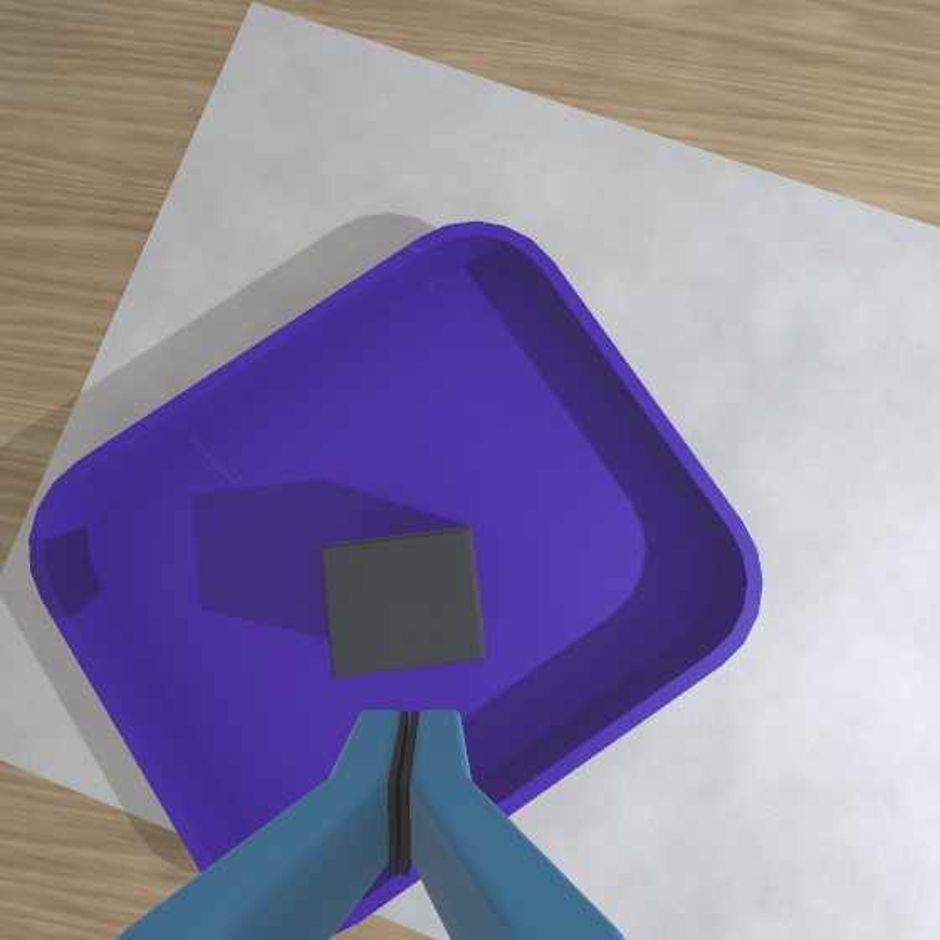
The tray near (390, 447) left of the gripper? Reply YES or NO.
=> YES.
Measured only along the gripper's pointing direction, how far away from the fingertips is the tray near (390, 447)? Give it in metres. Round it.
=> Roughly 0.10 metres ahead of the tips.
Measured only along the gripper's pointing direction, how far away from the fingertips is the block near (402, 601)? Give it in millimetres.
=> 52 millimetres or so.
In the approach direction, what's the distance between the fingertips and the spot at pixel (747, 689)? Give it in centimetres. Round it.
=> 8 centimetres in the pointing direction.
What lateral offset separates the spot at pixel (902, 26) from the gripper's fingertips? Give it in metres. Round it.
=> Roughly 0.19 metres to the right for the spot at pixel (902, 26).
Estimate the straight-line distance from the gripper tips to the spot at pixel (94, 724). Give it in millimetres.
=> I'd put it at 159 millimetres.
